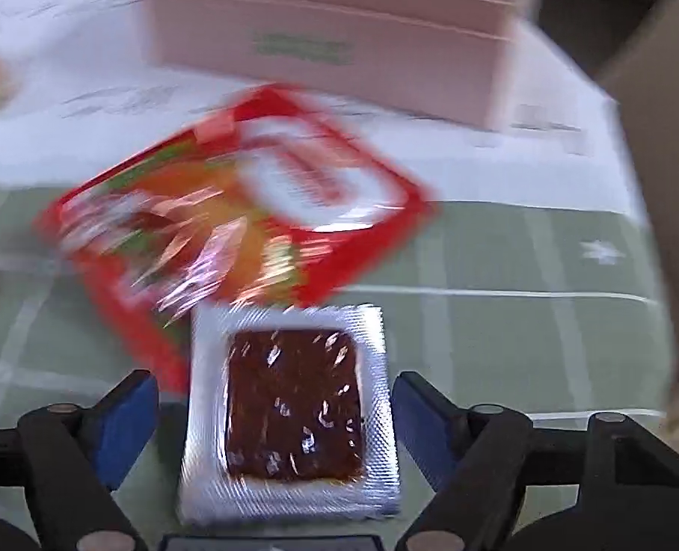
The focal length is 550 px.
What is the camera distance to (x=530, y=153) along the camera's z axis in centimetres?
25.3

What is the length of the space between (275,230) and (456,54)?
12.5 centimetres

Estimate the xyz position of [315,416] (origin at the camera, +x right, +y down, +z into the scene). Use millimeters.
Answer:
(-5, 30, 118)

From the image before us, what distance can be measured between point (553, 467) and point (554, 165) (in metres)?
0.197

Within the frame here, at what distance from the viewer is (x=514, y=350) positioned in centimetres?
18.1

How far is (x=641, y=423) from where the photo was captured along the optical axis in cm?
16.2

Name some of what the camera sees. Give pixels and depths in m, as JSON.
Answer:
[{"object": "red chicken pouch", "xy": [241, 216], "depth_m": 0.187}]

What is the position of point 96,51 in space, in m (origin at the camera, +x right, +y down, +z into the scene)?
(-0.155, -0.145, 0.316)

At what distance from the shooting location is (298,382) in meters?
0.123

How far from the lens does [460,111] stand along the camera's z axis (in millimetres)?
259

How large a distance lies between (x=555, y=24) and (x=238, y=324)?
2.526 m

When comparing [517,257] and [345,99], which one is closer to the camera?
[517,257]

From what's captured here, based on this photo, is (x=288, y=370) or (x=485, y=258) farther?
(x=485, y=258)

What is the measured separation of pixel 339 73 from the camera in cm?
26.5

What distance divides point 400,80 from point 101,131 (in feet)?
0.495

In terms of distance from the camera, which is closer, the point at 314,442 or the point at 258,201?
the point at 314,442

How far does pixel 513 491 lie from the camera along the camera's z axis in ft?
0.236

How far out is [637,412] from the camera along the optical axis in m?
0.164
